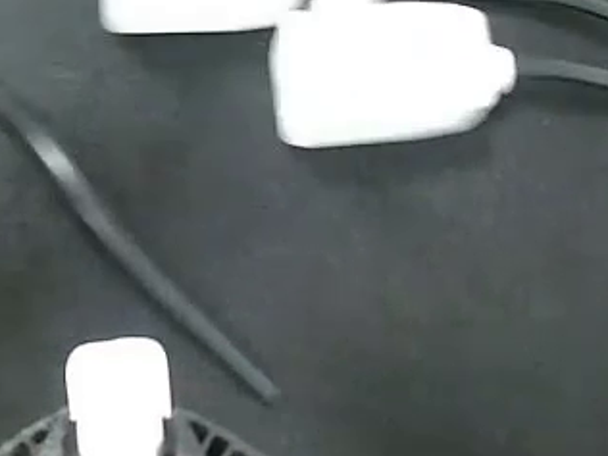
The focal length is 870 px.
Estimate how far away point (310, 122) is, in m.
0.23
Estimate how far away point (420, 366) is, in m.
0.22
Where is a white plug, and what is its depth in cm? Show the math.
Location: (114, 399)
Edges: (77, 446), (165, 437)
Size in the image = √((165 − 77)² + (446 − 437)²) = 88 px
True size ≈ 1.3 cm
Distance from the camera = focal length × true size / size in the image = 870 × 1.3 / 88 = 12.9 cm
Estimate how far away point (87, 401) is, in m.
0.13
